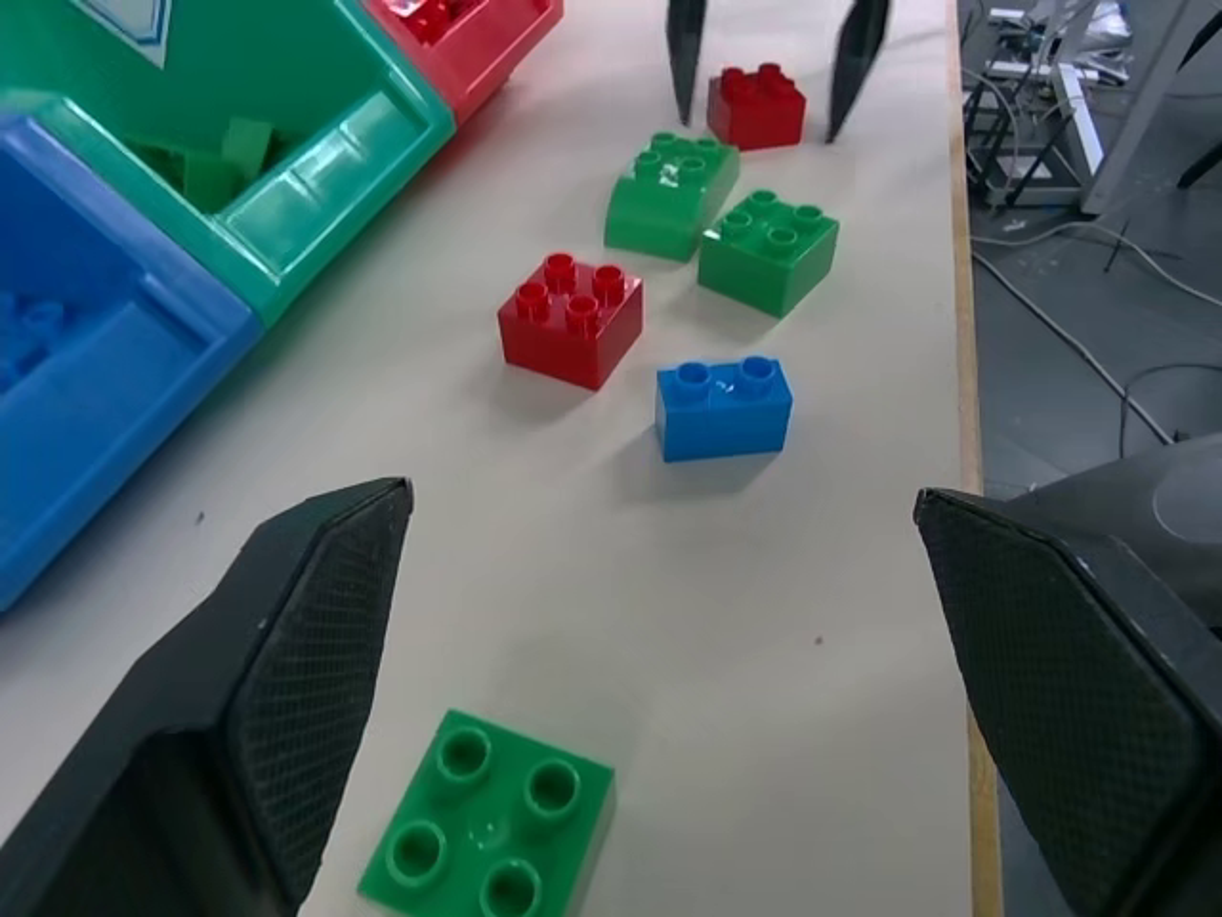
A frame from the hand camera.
**If the picture were rotated 90 degrees clockwise, would the small green block seen at (770, 249) appear below or above the red block seen at (569, 323)?
(A) above (B) below**
(B)

**Suppose something hits the small green block seen at (770, 249) on the side next to the red block seen at (569, 323). Does the small green block seen at (770, 249) move left or right in the image?
(A) left (B) right**
(B)

